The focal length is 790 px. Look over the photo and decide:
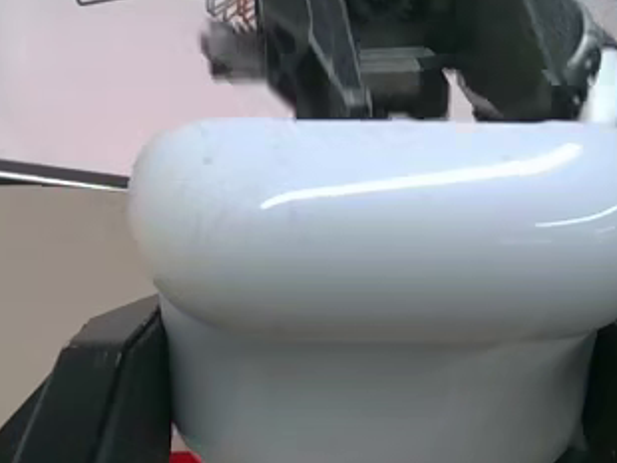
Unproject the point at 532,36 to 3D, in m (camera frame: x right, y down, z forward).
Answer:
(0.044, -0.039, 0.158)

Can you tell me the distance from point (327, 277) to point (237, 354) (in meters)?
0.02

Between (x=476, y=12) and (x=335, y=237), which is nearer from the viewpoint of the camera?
(x=335, y=237)

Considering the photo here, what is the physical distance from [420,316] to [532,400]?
0.85 inches

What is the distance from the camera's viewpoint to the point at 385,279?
0.248ft

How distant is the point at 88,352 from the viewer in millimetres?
84

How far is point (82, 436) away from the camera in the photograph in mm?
69

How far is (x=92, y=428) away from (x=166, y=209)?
0.074 feet

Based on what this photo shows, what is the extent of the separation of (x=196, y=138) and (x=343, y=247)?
20mm

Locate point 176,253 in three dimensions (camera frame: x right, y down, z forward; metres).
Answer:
(-0.013, 0.002, 0.078)

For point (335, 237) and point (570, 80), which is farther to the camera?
point (570, 80)

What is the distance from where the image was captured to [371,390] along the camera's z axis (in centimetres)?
8.9

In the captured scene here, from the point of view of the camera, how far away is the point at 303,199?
76 millimetres

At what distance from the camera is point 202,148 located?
81mm

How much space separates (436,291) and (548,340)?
0.02 meters

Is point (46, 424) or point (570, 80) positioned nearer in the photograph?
point (46, 424)

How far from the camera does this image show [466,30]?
7.41 inches

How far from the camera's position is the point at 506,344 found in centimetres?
8.5

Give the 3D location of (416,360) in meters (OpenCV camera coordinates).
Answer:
(0.012, 0.015, 0.088)

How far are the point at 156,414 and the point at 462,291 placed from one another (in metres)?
0.04

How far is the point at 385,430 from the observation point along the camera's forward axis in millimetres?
91
